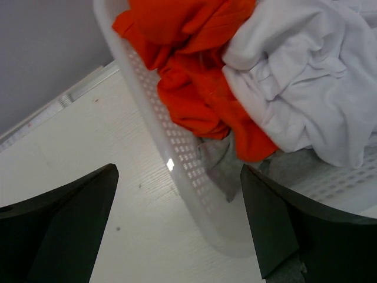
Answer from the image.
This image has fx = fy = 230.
relative depth the orange t-shirt located at column 188, row 70 wrt pixel column 276, row 221 = 6.0in
pixel column 270, row 261 vs the white t-shirt located at column 300, row 76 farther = the white t-shirt located at column 300, row 76
range to pixel column 330, row 19 = 7.8in
the white lattice basket located at column 188, row 159 distance to camera = 10.1in
lens-to-pixel column 240, row 260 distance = 12.4in
pixel column 166, row 142 observed depth = 9.4in
larger camera distance pixel column 33, row 211 or pixel column 133, row 174 = pixel column 133, row 174
line length the white t-shirt located at column 300, row 76 to the white lattice basket located at column 188, row 159 = 5.5in
